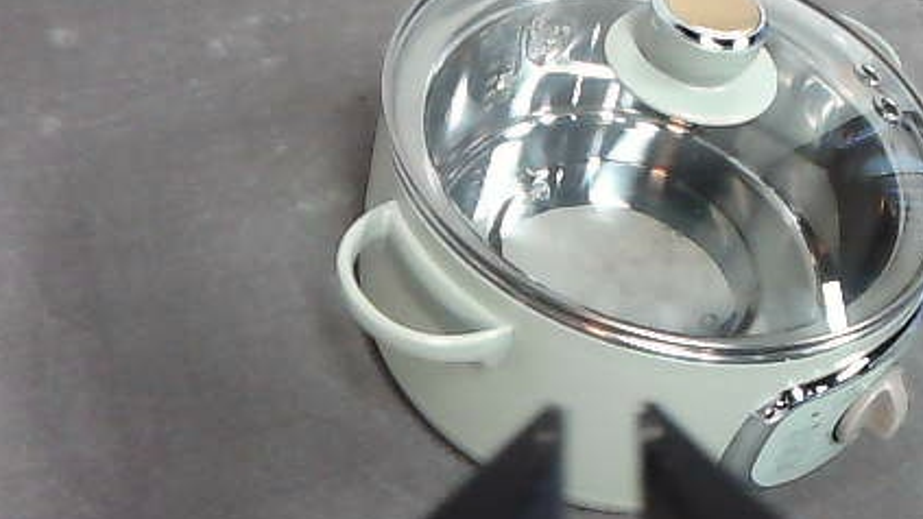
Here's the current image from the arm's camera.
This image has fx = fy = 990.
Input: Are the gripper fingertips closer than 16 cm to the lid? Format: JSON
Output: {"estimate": false}
